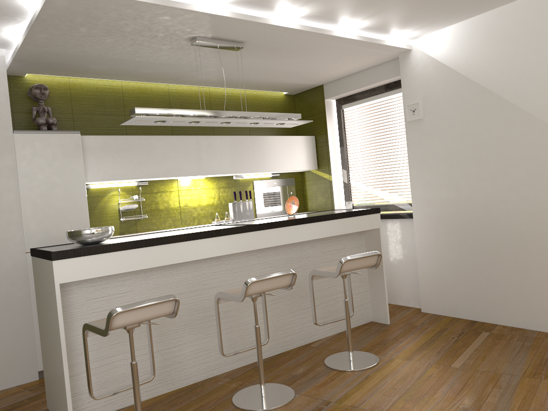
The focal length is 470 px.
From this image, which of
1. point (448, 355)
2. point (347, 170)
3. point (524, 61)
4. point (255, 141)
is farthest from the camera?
point (347, 170)

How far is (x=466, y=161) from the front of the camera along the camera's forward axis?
4373mm

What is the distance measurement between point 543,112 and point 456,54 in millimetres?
979

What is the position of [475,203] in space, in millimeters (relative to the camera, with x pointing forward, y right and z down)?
(4340, 1843, -22)

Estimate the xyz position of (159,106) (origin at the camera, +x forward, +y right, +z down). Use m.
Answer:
(5.20, -1.26, -1.09)

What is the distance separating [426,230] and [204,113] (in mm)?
2518

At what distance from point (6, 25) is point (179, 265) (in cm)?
215

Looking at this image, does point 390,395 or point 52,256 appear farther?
point 390,395

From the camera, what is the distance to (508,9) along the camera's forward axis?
156 inches

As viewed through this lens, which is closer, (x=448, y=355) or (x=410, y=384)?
(x=410, y=384)

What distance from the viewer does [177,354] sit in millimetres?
3487

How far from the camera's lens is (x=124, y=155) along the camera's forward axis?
4.61 meters

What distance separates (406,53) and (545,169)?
1781mm

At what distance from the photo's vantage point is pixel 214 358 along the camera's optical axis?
3.67m

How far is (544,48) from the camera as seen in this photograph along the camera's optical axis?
148 inches

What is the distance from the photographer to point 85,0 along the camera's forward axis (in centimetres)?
296

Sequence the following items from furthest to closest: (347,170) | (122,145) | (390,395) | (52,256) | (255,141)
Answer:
(347,170)
(255,141)
(122,145)
(390,395)
(52,256)

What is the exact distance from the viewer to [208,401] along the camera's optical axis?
126 inches

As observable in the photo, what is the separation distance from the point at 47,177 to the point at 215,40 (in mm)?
1846

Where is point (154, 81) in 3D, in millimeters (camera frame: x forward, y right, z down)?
(5007, -1262, -1313)

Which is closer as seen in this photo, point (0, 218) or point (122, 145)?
point (0, 218)

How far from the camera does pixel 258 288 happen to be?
9.75 ft

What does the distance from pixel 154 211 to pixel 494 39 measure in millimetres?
3666
